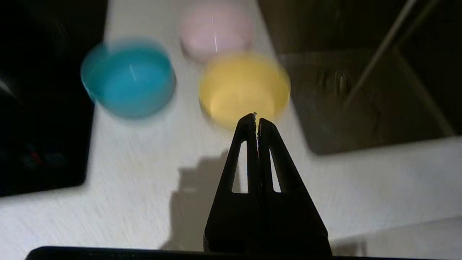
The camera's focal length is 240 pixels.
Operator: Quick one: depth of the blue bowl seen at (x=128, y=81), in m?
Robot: 0.367 m
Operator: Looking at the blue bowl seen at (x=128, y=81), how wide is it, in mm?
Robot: 120 mm
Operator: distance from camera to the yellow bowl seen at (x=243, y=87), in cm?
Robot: 37.2 cm
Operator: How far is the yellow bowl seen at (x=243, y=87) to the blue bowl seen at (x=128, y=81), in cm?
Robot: 18.1 cm
